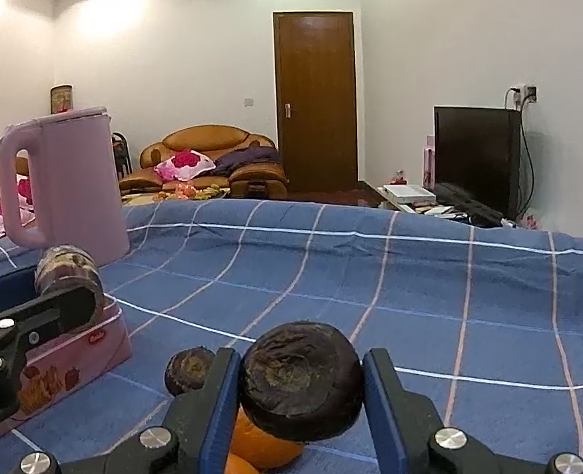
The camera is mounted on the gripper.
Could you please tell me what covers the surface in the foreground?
The surface is covered by a blue cloth with a pattern of light stripes.
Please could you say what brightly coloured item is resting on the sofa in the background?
A pink patterned cushion
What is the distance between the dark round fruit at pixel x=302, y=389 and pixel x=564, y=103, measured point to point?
They're about 1.58 meters apart.
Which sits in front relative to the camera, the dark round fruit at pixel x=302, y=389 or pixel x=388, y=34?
The dark round fruit at pixel x=302, y=389, it seems.
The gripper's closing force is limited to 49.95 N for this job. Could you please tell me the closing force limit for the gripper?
49.95 N
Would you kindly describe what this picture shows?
A gripper holds a dark round fruit above a table with a striped blue cloth, with a pink jug at the left and a living area in the background.
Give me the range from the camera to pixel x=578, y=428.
Roughly 0.19 meters from the viewpoint.
